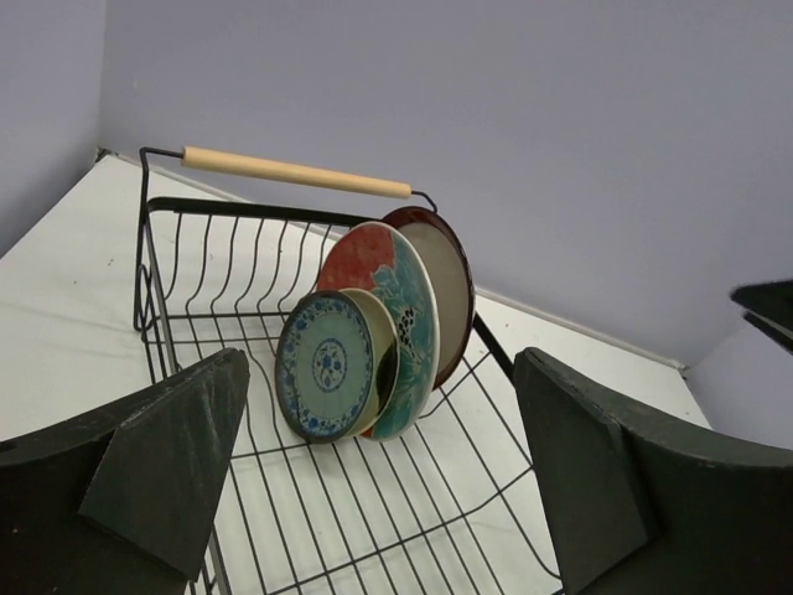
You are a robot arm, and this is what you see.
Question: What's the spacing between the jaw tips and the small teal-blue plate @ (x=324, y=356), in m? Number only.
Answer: 0.351

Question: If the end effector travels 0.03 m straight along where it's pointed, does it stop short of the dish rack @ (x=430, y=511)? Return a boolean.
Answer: true

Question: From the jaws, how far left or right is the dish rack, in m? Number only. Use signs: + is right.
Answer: +0.037

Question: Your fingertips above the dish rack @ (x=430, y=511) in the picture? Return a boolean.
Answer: true

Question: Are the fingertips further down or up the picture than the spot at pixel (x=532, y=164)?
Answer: down

